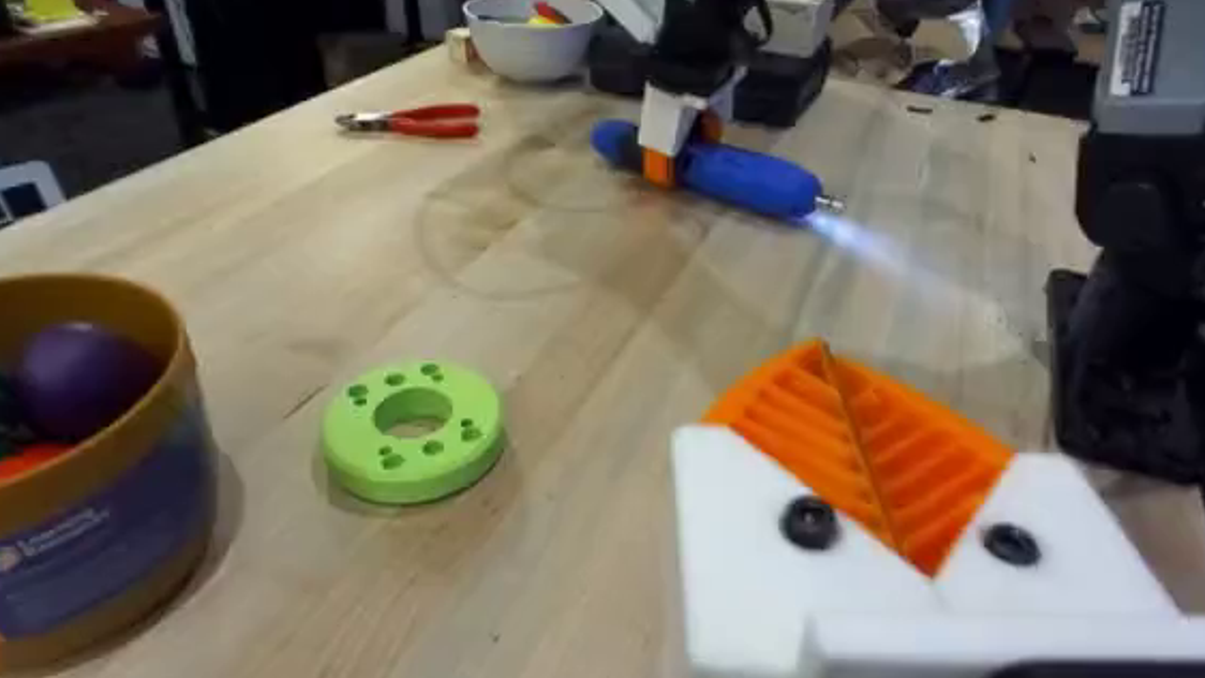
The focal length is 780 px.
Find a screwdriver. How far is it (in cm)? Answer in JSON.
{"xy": [749, 181], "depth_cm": 61.6}
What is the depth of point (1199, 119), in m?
0.358
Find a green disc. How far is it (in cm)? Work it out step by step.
Location: (395, 466)
Opposite edges: (322, 441), (501, 423)
Size in pixels = sqrt((501 - 322)^2 + (441 - 423)^2) = 180 px
Physical size: about 8.4 cm
Depth = focal length * physical size / size in pixels = 780 * 8.4 / 180 = 36.4 cm
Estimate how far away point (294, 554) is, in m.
0.340
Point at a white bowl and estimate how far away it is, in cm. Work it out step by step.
Location: (534, 54)
Opposite edges: (472, 36), (590, 36)
Size in pixels = 590 - 472 = 118 px
Physical size: about 12.5 cm
Depth = focal length * physical size / size in pixels = 780 * 12.5 / 118 = 82.6 cm
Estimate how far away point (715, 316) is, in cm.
50.6
